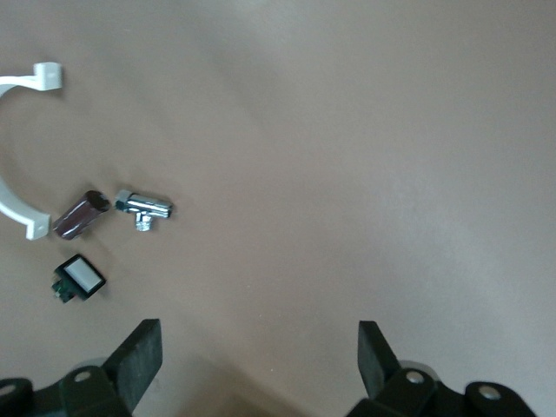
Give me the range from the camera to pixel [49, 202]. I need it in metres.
about 0.396 metres

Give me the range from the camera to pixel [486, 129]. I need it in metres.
about 0.320 metres

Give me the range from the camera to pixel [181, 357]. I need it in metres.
about 0.450 metres

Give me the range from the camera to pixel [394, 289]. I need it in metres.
about 0.384 metres

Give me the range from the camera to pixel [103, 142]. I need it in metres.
about 0.364 metres

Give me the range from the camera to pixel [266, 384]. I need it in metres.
about 0.450 metres

